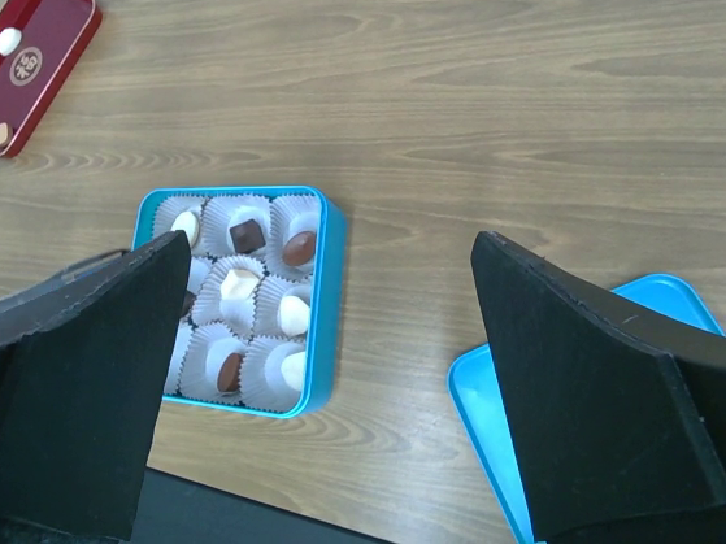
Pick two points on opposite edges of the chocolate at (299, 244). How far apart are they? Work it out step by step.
Actual size ≈ 2.9 cm
Edges: (299, 233), (299, 265)
Size in pixels = 265 - 233 = 32 px
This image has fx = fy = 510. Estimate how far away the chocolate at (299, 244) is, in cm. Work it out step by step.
Depth = focal length × actual size / size in pixels = 510 × 2.9 / 32 = 46.2 cm
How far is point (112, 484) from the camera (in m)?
0.105
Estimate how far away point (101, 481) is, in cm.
10.0
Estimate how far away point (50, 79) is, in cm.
61.6
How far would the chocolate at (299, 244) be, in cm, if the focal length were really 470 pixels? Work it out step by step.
Depth = focal length × actual size / size in pixels = 470 × 2.9 / 32 = 42.6 cm
